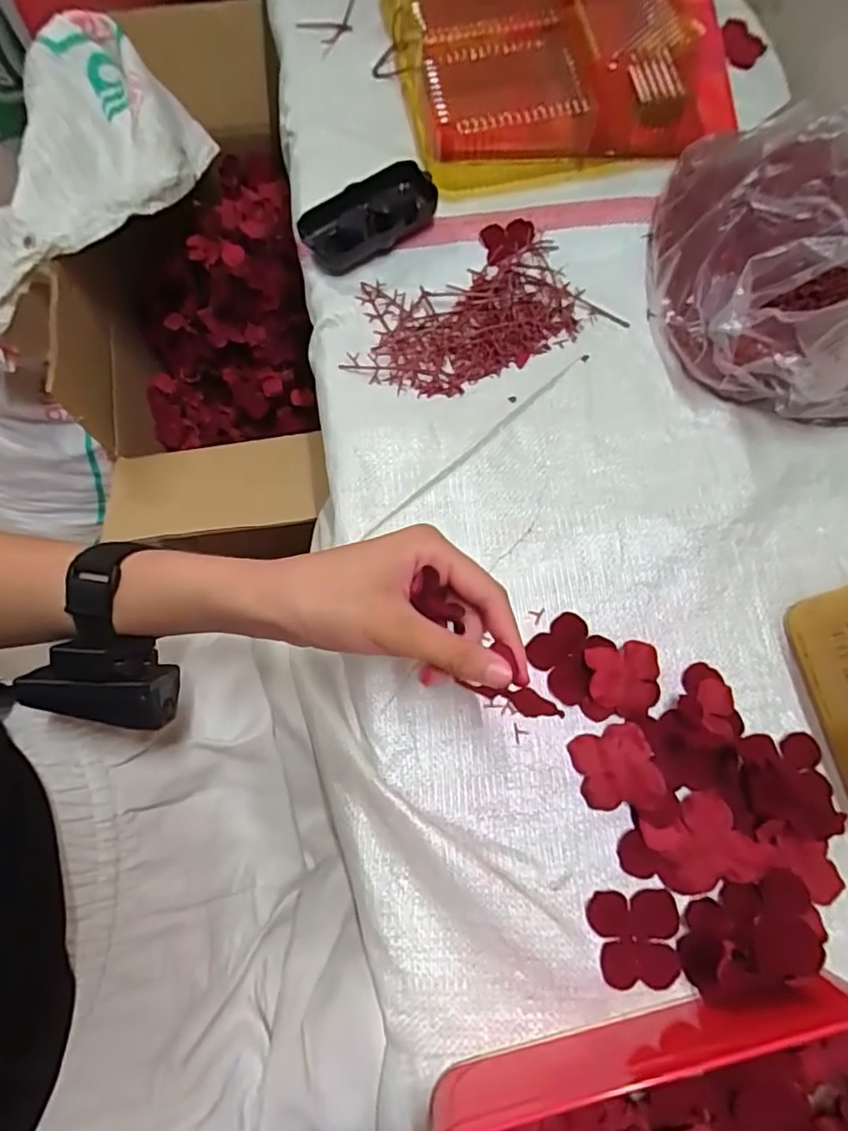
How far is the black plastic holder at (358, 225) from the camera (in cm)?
47.4
